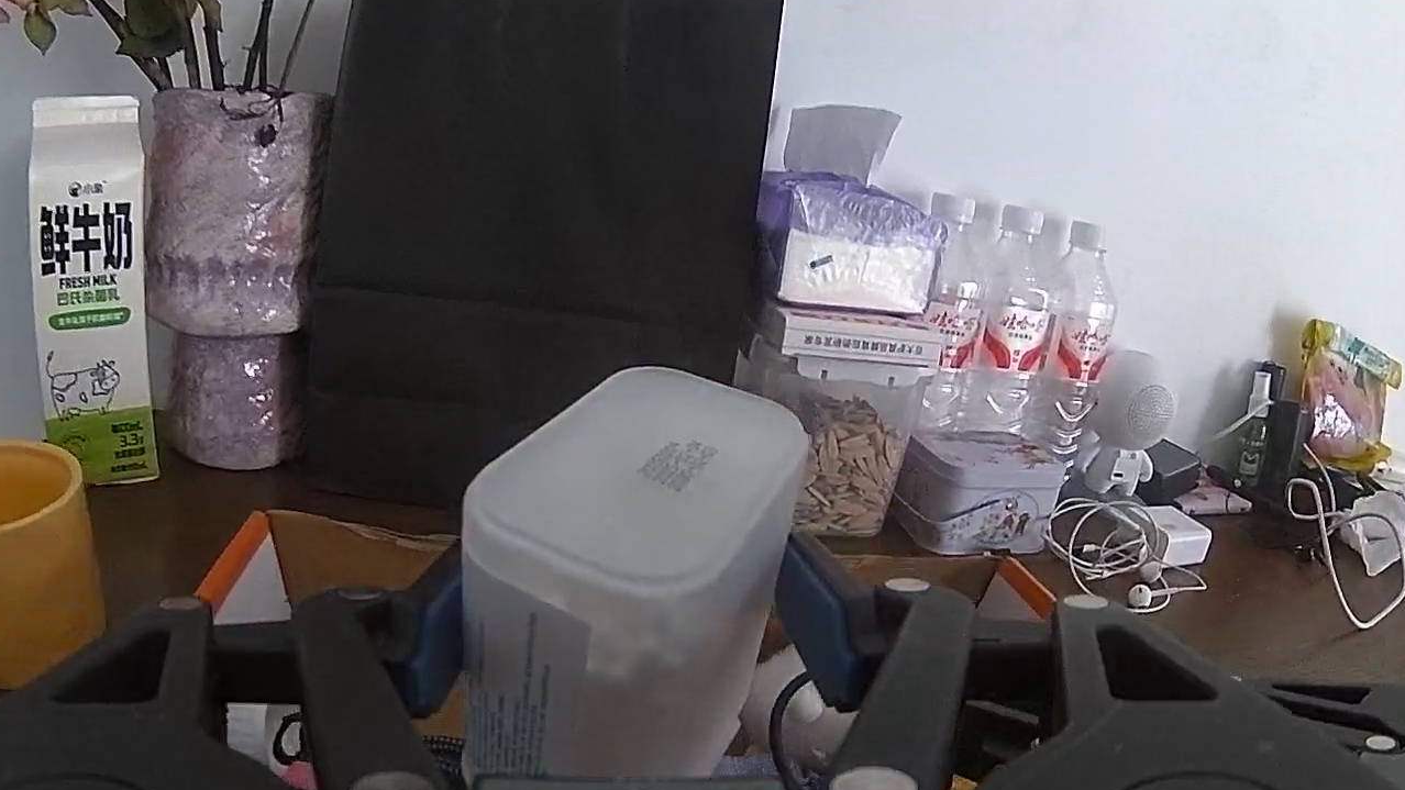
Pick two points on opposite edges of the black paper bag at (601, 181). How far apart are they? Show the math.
Actual size ≈ 24.5 cm
Edge pixels: (331, 148), (756, 200)
Size in pixels = √((756 − 331)² + (200 − 148)²) = 428 px
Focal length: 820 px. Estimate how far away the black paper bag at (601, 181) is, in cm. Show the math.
Distance from the camera = focal length × actual size ÷ size in pixels = 820 × 24.5 ÷ 428 = 46.9 cm
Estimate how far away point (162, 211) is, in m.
0.43
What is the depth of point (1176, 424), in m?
0.64
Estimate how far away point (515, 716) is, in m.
0.11
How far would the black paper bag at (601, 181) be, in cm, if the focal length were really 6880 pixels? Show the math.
Distance from the camera = focal length × actual size ÷ size in pixels = 6880 × 24.5 ÷ 428 = 393.8 cm
